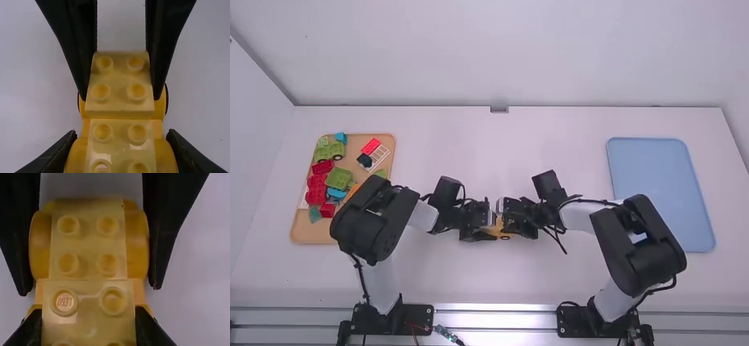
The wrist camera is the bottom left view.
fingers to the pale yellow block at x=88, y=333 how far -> 1.2 cm
